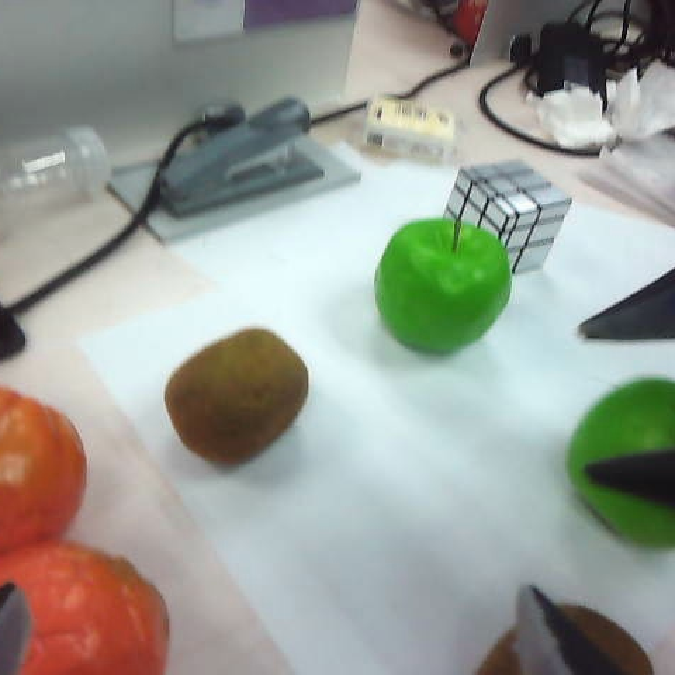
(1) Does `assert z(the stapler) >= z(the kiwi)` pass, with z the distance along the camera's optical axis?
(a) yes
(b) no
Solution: a
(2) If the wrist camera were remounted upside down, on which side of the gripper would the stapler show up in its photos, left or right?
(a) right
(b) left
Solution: a
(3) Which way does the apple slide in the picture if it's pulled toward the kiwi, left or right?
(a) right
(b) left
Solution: b
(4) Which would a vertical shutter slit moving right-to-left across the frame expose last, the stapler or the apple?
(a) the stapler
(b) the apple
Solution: a
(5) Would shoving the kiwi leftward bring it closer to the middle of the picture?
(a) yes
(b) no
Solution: b
